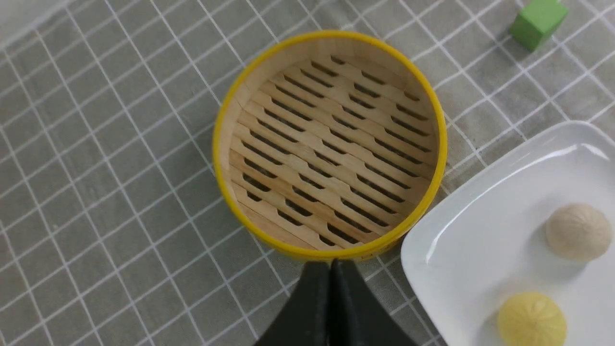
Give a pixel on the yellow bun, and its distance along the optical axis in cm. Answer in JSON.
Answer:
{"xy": [532, 320], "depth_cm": 36.1}

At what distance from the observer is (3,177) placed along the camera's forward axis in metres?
0.51

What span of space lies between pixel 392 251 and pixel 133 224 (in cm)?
27.7

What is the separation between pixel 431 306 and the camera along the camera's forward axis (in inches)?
15.95

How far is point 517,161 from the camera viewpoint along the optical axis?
41.7cm

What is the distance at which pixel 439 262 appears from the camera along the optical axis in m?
0.42

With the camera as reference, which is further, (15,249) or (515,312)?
(15,249)

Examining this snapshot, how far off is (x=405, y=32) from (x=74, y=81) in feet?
1.29

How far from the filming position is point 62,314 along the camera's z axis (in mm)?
459

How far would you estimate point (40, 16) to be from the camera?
0.55 m

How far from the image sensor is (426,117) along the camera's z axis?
1.360 feet

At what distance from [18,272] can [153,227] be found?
15.9cm

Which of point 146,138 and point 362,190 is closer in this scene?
point 362,190

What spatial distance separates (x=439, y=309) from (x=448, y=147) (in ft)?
0.52

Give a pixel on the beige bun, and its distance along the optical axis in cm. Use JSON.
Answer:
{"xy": [579, 232], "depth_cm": 37.2}

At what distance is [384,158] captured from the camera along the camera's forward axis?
0.43 meters

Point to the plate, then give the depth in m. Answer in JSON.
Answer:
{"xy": [471, 221], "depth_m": 0.420}

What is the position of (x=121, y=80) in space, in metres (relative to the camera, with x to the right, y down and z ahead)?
(-0.223, -0.116, 0.514)

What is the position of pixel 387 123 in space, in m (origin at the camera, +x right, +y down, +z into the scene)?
(0.076, -0.054, 0.427)
